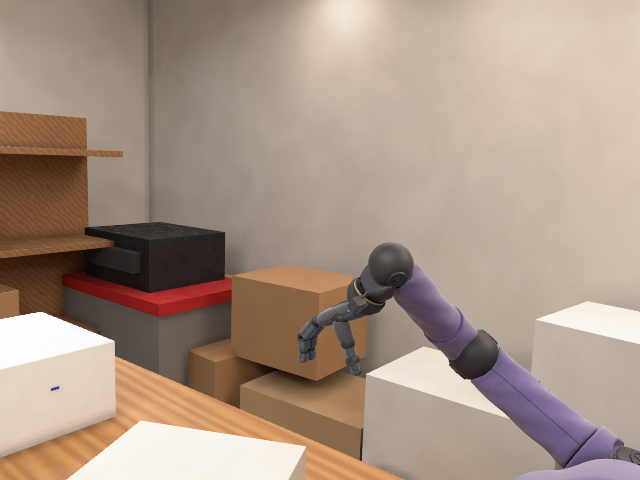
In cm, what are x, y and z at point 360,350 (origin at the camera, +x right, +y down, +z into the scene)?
(19.0, 51.8, 268.4)

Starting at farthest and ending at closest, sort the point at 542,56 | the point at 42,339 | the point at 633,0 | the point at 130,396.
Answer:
1. the point at 542,56
2. the point at 633,0
3. the point at 130,396
4. the point at 42,339

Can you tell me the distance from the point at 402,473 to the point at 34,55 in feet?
9.57

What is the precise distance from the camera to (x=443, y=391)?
2019 millimetres

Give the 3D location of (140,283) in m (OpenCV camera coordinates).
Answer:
(-0.872, 0.211, 2.783)

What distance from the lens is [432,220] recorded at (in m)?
2.59

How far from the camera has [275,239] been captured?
3.21m

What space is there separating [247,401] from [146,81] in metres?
2.31

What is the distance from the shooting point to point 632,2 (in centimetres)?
202.7

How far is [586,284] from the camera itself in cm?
220.4

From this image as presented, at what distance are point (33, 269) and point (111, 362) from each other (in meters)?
1.67

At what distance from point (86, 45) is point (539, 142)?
2.68 meters

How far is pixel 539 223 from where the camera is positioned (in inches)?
90.35

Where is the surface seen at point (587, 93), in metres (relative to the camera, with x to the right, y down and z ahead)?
(1.001, -0.548, 2.143)

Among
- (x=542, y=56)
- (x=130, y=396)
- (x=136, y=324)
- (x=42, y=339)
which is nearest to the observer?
(x=42, y=339)

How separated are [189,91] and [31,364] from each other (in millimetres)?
2488

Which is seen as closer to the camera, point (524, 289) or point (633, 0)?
point (633, 0)

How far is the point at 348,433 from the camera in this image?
7.383ft

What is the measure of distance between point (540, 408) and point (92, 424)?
1170 mm

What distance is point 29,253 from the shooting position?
257.6cm

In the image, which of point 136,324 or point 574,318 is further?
point 136,324

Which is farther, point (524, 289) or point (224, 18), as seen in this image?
point (224, 18)

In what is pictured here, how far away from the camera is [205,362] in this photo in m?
2.64
